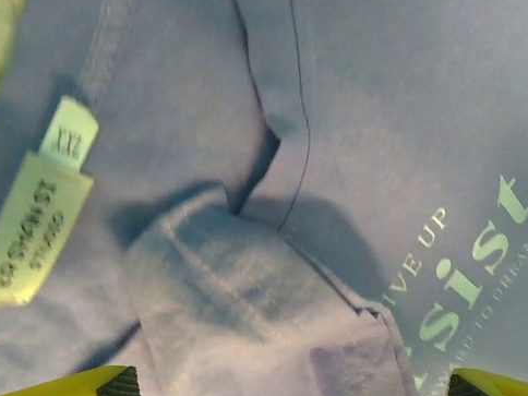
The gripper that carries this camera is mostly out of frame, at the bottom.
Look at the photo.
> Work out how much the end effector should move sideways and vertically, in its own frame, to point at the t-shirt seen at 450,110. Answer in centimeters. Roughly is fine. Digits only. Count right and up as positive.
(+7, +4)
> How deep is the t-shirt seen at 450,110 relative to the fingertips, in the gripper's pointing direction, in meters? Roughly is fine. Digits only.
0.11
